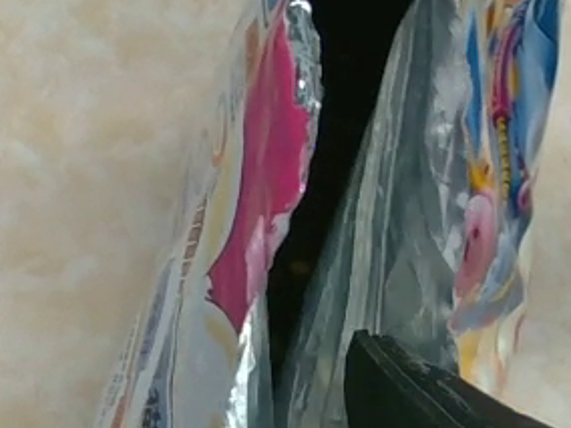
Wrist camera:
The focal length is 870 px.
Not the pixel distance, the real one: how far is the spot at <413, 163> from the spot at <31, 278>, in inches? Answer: About 14.1 inches.
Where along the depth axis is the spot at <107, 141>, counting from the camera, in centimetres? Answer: Roughly 51.6 centimetres.
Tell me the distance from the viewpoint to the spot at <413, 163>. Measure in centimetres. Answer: Depth: 17.3 centimetres.
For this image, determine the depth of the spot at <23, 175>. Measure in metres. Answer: About 0.511 metres from the camera.
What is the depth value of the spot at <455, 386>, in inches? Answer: 5.0 inches, roughly.
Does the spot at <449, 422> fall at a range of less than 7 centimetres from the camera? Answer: no
